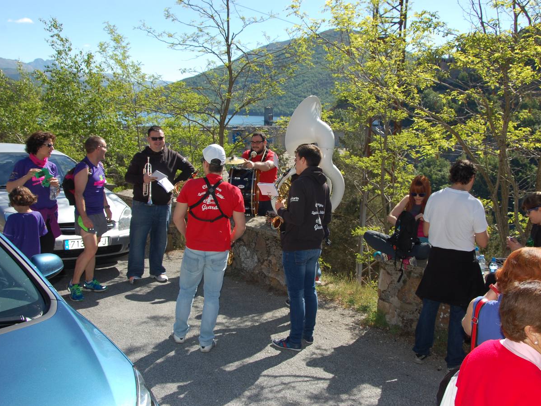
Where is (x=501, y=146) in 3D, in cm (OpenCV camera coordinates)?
(301, -74, 589)

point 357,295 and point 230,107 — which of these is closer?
point 357,295

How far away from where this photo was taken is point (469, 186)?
387 cm

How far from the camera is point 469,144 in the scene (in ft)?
22.3

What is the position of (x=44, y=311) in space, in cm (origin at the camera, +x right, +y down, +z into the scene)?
(-130, 63, 269)

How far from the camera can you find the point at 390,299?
4.72 metres

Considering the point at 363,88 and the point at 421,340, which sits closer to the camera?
the point at 421,340

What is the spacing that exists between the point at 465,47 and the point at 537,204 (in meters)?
2.69

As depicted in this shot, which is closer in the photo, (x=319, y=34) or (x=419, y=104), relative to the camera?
(x=419, y=104)

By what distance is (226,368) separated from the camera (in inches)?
157

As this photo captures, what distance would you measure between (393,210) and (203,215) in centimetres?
210

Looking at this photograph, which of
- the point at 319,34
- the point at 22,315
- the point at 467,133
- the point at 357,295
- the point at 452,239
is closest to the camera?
the point at 22,315

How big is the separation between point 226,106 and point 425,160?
6.57m

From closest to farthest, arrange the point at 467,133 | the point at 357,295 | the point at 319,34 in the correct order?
the point at 357,295 < the point at 467,133 < the point at 319,34

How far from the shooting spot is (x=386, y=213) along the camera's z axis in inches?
501

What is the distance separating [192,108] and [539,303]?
8.91 meters

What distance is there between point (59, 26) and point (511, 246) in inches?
456

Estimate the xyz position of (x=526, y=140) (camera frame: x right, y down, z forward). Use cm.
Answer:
(357, -86, 630)

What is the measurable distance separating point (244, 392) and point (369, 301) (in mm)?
2277

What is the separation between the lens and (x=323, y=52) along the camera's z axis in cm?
1010

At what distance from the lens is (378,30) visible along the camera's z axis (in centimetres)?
832

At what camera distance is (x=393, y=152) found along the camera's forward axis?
37.3ft

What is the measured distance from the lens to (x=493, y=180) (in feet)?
27.8
